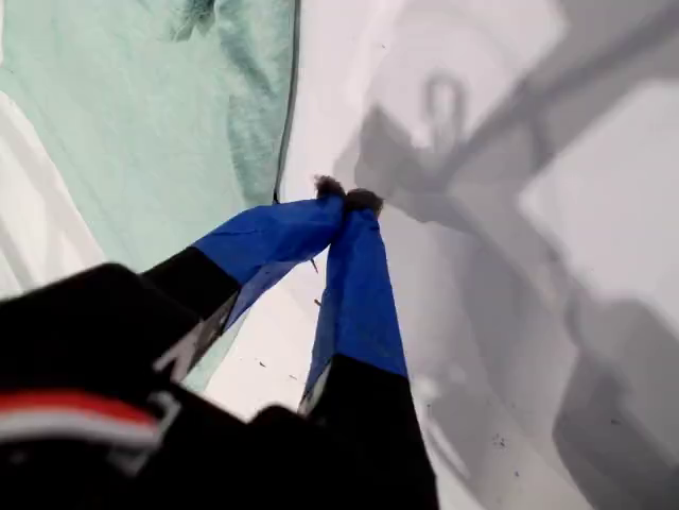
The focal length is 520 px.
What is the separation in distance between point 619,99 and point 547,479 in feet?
0.38

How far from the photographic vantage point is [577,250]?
14.1cm

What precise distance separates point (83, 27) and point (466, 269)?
27.7 centimetres

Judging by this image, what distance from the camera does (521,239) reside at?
0.15m

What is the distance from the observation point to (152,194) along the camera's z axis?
1.002 ft

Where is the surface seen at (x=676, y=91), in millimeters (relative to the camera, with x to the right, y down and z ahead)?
(76, -36, 117)

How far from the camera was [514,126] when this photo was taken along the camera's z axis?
144 mm

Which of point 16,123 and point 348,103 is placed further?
point 16,123

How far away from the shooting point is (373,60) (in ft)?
0.56

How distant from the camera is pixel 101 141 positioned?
0.34m

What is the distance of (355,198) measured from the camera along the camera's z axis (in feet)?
0.62

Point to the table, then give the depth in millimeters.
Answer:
[509,320], 161 millimeters

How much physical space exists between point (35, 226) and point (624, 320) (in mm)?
535

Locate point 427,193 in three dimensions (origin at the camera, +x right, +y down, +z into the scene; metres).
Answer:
(0.030, -0.020, 0.169)

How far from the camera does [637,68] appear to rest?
0.12 m

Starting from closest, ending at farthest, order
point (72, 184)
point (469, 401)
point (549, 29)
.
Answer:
point (549, 29), point (469, 401), point (72, 184)

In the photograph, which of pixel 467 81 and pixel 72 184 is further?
pixel 72 184

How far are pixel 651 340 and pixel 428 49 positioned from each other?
0.331 ft
